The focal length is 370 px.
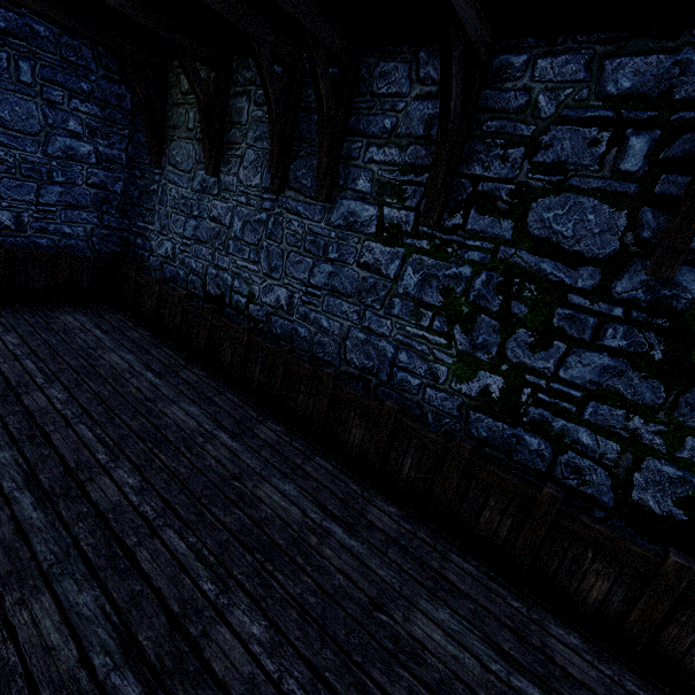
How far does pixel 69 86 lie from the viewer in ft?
23.0

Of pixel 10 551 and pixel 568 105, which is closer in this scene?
pixel 10 551

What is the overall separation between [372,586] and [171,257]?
7212mm

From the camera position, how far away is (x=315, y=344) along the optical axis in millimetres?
5611

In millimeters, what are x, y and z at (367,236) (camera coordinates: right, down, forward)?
(260, -1471, 4887)

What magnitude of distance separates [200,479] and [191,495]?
256mm

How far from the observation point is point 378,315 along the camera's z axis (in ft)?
16.0

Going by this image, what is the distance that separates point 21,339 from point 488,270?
7.10m

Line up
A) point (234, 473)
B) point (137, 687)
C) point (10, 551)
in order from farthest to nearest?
point (234, 473)
point (10, 551)
point (137, 687)

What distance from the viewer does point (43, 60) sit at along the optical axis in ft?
21.8

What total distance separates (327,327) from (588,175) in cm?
350

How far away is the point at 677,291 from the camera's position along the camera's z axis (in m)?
3.08

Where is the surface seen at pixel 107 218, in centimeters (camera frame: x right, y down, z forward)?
(-525, -281, 821)

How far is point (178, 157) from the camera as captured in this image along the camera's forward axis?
7.31 meters

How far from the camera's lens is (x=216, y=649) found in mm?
2518

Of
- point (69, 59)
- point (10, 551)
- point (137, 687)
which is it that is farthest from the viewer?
point (69, 59)

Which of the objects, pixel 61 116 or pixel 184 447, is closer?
pixel 184 447

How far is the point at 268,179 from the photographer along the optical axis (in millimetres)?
5892

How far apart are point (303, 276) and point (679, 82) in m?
4.41

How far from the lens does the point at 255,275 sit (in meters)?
6.28

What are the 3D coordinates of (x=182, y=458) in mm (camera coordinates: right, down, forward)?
(-1908, 1288, 4257)

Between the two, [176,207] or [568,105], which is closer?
[568,105]

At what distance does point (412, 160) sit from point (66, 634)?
5270mm
